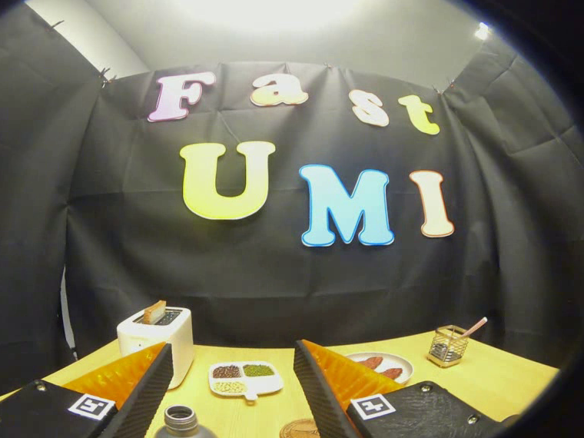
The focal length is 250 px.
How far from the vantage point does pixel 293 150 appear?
0.817 m

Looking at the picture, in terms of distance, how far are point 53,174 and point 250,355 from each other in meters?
0.925

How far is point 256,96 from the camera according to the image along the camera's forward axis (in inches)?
34.28

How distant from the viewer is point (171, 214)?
0.686 m

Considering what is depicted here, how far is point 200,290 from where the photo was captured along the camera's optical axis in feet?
2.140

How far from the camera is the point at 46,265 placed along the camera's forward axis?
0.494 metres

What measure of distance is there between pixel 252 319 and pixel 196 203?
426 millimetres

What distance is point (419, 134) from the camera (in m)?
0.931

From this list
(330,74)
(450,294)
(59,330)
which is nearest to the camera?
(59,330)

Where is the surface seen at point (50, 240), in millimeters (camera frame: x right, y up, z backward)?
(-761, -51, -528)

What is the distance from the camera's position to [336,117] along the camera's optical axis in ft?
2.898

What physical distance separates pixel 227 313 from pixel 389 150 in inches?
33.64

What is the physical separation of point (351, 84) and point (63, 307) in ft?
5.044

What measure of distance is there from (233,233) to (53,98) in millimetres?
941

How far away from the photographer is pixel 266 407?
31.2cm

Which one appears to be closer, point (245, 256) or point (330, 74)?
point (245, 256)

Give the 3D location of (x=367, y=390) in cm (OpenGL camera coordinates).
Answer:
(3.9, -8.2, -8.1)

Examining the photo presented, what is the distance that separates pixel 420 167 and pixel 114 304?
121.8 centimetres

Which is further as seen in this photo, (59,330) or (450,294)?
(450,294)

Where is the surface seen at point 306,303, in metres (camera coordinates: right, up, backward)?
(0.052, -0.278, -0.699)

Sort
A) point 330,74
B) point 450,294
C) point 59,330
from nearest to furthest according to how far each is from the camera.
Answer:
point 59,330 < point 450,294 < point 330,74

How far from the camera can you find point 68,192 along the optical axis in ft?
2.071
